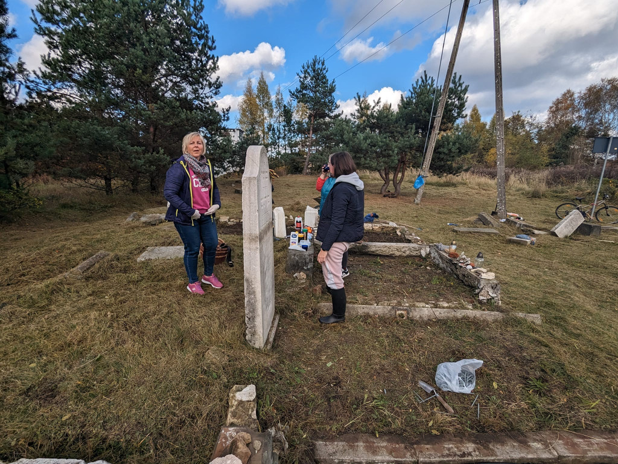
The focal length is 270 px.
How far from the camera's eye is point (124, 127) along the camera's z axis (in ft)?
29.3

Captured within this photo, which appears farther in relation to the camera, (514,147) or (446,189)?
(514,147)

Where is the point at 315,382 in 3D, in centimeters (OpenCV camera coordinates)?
(6, 131, 237)

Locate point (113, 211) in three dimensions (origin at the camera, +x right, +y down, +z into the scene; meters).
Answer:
(-6.80, -0.72, 9.45)

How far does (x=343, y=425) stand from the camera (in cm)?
200

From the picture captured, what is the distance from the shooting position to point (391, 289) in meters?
4.05

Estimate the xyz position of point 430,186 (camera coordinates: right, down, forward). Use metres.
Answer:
(8.22, -3.04, 18.34)

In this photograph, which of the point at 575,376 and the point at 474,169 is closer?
the point at 575,376

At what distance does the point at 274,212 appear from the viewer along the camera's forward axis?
642 centimetres

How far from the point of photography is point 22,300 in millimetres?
3254

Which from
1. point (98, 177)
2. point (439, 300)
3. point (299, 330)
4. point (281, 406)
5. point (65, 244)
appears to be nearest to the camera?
point (281, 406)

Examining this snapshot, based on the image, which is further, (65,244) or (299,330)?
(65,244)

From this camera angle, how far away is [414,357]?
2689 millimetres

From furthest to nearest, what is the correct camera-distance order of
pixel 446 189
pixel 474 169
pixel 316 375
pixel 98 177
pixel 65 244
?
pixel 474 169, pixel 446 189, pixel 98 177, pixel 65 244, pixel 316 375

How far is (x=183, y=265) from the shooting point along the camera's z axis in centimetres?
435

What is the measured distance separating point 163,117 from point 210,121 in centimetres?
173

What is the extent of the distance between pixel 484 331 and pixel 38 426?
3983 millimetres

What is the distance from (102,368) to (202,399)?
98 cm

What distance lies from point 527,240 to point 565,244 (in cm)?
103

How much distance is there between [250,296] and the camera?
2.49 meters

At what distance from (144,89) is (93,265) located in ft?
26.1

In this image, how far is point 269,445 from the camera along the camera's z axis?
5.27 feet

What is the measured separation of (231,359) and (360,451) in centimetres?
126
